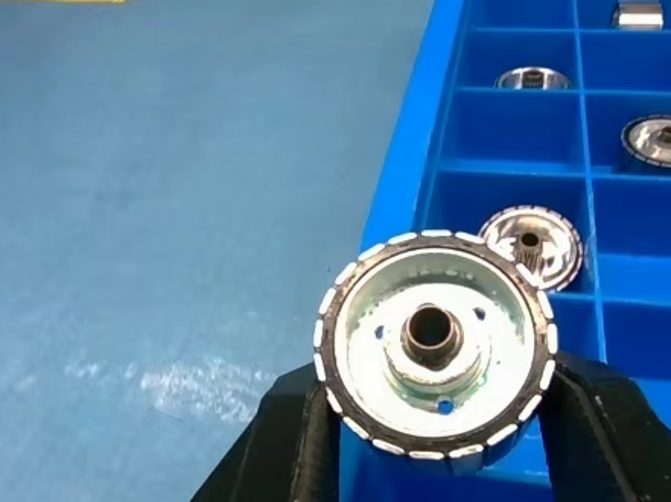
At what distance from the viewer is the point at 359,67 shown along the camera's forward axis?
372mm

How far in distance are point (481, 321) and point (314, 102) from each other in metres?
0.268

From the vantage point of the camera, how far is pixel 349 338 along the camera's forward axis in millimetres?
100

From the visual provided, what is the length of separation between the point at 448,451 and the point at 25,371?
191 mm

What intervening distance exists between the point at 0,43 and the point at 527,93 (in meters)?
0.393

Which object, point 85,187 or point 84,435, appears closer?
point 84,435

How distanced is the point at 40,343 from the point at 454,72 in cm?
20.0

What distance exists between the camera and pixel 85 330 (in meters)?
0.237

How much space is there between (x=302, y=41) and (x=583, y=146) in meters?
0.236

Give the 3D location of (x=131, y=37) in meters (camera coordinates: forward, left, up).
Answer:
(0.443, 0.143, 0.151)

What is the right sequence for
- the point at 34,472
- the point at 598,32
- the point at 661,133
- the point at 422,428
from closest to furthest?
the point at 422,428, the point at 34,472, the point at 661,133, the point at 598,32

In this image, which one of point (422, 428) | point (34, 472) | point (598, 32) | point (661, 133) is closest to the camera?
point (422, 428)

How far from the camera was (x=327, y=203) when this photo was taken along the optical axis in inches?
10.93

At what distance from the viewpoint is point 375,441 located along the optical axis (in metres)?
0.087

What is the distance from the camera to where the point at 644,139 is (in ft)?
0.776

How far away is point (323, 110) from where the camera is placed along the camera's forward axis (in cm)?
34.0

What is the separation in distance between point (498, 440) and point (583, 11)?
30.7cm

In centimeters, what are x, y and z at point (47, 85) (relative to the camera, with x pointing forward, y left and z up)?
(40.0, 18.2, 10.5)

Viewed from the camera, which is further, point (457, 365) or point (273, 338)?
point (273, 338)

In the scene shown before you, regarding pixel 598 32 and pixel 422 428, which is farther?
pixel 598 32

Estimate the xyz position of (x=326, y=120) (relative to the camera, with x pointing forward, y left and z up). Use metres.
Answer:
(0.332, 0.004, 0.070)

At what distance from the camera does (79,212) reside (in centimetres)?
29.5

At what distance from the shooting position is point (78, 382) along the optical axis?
218mm
